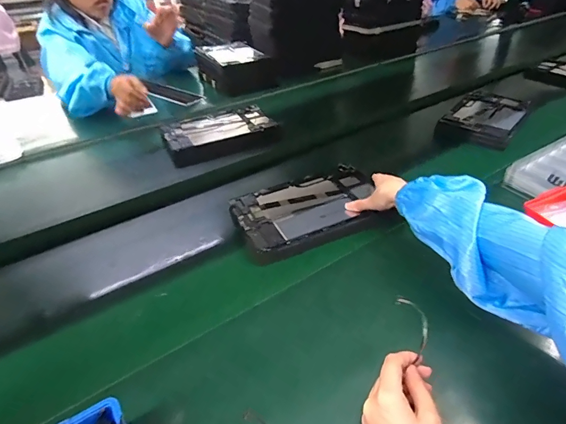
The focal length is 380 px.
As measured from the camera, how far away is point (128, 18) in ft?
3.994

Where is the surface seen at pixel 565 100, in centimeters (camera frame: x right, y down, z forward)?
(73.3, -29.0, 92.1)

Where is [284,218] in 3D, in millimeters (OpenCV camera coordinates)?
(5, 10, 602)

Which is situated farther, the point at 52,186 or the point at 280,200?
the point at 52,186

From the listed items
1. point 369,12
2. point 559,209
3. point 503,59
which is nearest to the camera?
point 559,209

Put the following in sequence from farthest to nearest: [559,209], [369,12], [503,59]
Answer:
[503,59], [369,12], [559,209]

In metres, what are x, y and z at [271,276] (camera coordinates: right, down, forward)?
(-0.015, 0.090, 0.537)

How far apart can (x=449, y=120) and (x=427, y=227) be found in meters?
0.488

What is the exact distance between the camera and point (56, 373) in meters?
0.492

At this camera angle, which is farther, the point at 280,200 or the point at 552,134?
the point at 552,134

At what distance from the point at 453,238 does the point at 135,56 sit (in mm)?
1187

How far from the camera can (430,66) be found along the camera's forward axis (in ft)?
4.859

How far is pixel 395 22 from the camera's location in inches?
50.49

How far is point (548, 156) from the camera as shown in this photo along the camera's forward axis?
0.656 m

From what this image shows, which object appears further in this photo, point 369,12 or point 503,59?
point 503,59

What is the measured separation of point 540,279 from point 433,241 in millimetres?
128

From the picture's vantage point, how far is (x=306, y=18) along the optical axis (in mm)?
1278

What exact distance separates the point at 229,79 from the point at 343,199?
24.10 inches

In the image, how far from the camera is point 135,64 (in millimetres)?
1254

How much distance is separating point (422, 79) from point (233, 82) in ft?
2.700

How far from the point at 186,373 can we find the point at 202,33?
5.090 ft

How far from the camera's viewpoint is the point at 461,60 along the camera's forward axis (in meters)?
1.466

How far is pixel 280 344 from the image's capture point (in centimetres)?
42.7
